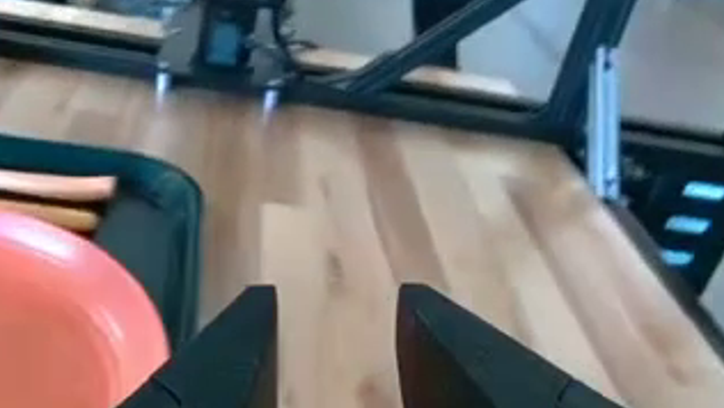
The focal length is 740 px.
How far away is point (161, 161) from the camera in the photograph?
534 mm

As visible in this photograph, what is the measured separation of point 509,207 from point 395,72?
0.191 meters

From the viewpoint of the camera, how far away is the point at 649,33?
3.684m

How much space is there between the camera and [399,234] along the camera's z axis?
56.6cm

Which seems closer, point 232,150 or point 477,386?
point 477,386

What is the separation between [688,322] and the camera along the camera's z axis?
54.7 centimetres

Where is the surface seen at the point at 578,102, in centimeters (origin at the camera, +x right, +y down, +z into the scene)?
(20.9, -10.0, 75.0)

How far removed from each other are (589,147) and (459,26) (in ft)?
0.545

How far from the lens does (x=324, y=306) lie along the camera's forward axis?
470 mm

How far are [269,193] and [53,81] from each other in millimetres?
257

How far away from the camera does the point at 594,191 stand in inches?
27.64

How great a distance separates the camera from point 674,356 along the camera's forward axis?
507 millimetres

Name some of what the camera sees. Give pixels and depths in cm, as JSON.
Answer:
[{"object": "fork", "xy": [10, 182], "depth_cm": 49.1}]

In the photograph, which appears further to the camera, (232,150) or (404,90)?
(404,90)

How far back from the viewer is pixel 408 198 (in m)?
0.617

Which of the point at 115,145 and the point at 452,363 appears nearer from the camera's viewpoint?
the point at 452,363

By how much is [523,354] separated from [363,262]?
43.6 cm

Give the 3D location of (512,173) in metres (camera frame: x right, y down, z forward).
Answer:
(0.135, -0.029, 0.702)
